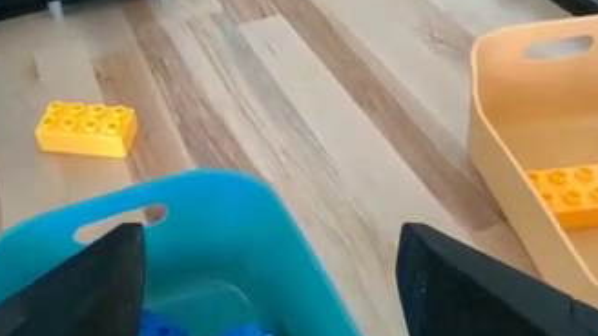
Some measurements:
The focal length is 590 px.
<question>How long is the yellow block at column 86, row 129 please in mm?</question>
<answer>69</answer>
<question>Where along the depth axis is the yellow block at column 86, row 129, counting from the camera in mm?</question>
<answer>406</answer>
<question>Would you mind estimating how wide the yellow block at column 86, row 129 is in mm?</question>
<answer>38</answer>
